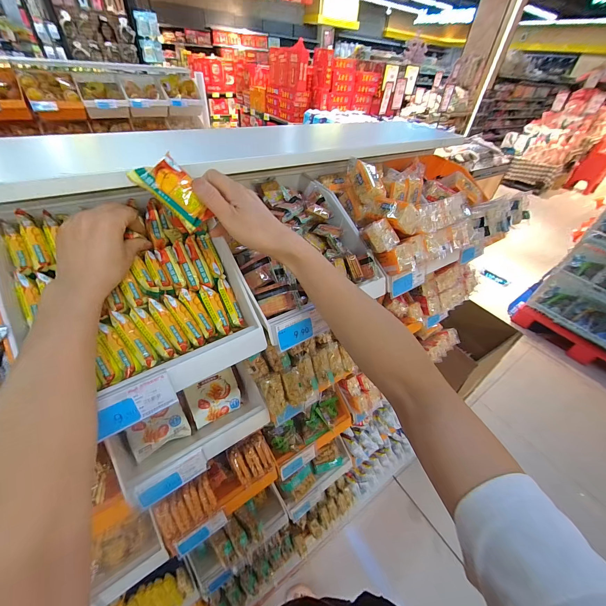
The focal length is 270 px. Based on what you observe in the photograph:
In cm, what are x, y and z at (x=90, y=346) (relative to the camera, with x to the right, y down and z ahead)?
(-19.1, 3.9, 24.6)

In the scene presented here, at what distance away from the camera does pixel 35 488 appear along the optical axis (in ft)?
0.543

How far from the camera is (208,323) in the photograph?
348 millimetres

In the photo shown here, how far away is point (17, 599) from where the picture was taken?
0.140m

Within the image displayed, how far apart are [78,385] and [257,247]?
0.652 ft

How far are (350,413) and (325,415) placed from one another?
70mm

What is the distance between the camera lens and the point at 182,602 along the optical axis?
542mm

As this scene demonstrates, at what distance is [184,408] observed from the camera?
1.554 ft

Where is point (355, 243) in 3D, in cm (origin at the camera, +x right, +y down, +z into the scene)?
(8.7, -9.8, 45.3)

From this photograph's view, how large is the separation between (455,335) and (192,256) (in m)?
0.779

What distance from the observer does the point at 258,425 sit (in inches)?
18.04

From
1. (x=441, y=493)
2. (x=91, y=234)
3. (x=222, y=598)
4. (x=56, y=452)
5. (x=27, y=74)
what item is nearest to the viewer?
(x=56, y=452)

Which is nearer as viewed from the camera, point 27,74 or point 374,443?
point 374,443

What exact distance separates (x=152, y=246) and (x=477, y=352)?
126.0 centimetres

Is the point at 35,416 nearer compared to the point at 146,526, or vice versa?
the point at 35,416

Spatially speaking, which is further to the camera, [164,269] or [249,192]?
[164,269]

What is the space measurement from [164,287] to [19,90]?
1.796 meters

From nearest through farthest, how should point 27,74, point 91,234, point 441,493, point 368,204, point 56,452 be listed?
point 56,452
point 441,493
point 91,234
point 368,204
point 27,74

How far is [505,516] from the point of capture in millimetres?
193

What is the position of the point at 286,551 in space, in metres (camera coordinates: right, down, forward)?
(-0.043, 0.661, 0.729)

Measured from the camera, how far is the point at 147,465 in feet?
1.443

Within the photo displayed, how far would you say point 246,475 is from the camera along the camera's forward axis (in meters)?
0.536

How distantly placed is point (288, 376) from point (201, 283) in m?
0.202
